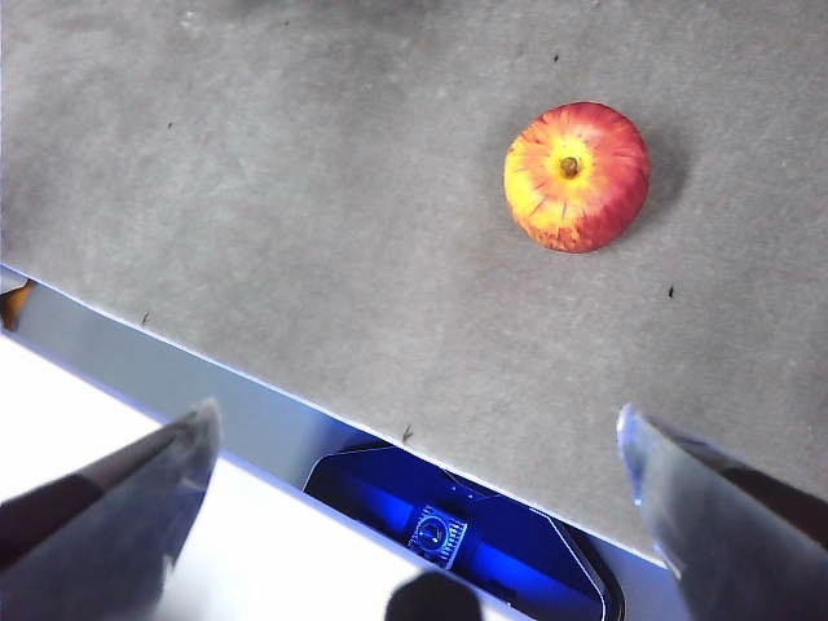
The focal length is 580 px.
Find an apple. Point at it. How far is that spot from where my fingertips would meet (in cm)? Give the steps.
Where the fingertips would meet: at (423, 421), depth ≈ 13.4 cm
Apple: at (576, 171), depth ≈ 27.8 cm
Ahead = object depth − fingertip depth = 27.8 − 13.4 = 14.4 cm
Right of the fingertips ≈ 7.2 cm
Down from the fingertips ≈ -9.1 cm
Total distance = √(ahead² + right² + down²) = √(14.4² + 7.2² + (-9.1)²) = 18.5 cm
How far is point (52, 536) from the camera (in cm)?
7.8
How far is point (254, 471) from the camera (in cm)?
36.4
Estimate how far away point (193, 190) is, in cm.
43.7
